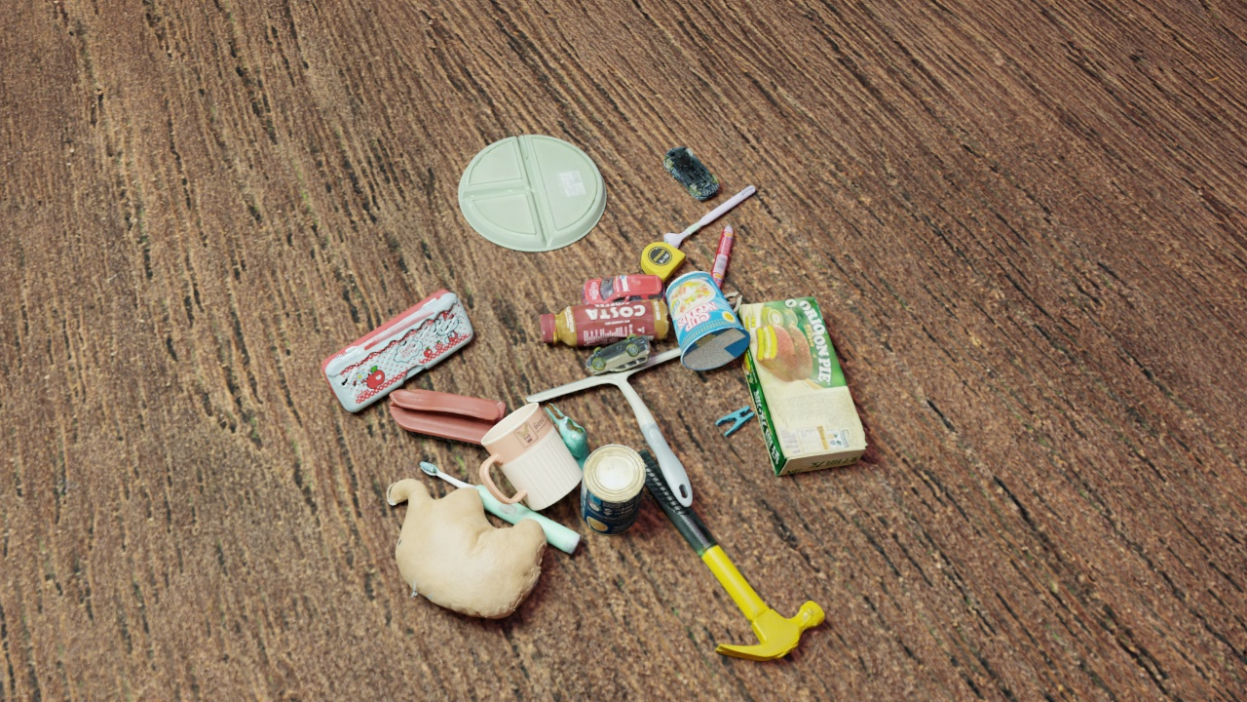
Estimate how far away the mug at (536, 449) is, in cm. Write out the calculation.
Opposite edges: (498, 421), (549, 506)
True size parallel to the image plane ≈ 11.9 cm
Size in pixels = √((549 − 498)² + (506 − 421)²) = 99 px
Focal length ≈ 890 px
Depth = focal length × true size ÷ size in pixels = 890 × 11.9 ÷ 99 = 107.0 cm
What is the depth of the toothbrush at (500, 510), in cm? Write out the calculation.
Opposite edges: (419, 466), (577, 545)
True size parallel to the image plane ≈ 21.8 cm
Size in pixels = √((577 − 419)² + (545 − 466)²) = 177 px
Depth = focal length × true size ÷ size in pixels = 890 × 21.8 ÷ 177 = 109.6 cm
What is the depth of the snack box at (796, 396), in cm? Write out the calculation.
Opposite edges: (774, 300), (825, 468)
True size parallel to the image plane ≈ 23.7 cm
Size in pixels = √((825 − 774)² + (468 − 300)²) = 176 px
Depth = focal length × true size ÷ size in pixels = 890 × 23.7 ÷ 176 = 119.8 cm
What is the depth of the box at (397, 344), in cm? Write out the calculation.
Opposite edges: (332, 390), (465, 309)
True size parallel to the image plane ≈ 20.4 cm
Size in pixels = √((465 − 332)² + (390 − 309)²) = 156 px
Depth = focal length × true size ÷ size in pixels = 890 × 20.4 ÷ 156 = 116.4 cm
